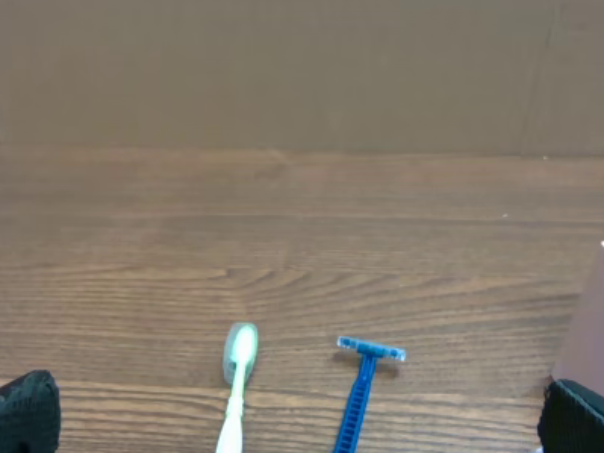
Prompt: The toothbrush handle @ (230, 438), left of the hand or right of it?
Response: left

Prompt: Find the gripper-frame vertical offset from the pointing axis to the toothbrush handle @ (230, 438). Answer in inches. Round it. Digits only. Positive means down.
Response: 6

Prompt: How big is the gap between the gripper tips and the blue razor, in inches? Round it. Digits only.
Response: 9

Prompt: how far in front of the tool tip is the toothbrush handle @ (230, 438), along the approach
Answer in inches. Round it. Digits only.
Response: 4

